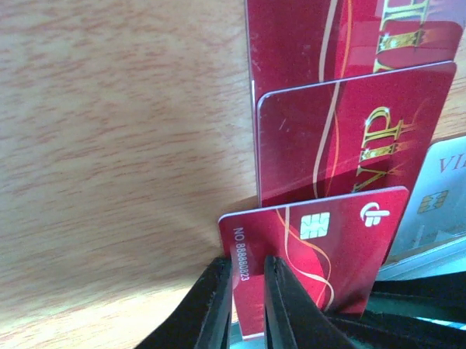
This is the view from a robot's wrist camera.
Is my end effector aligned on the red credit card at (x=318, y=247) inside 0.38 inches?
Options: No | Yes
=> No
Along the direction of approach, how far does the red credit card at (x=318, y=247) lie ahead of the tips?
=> 0.006 metres.
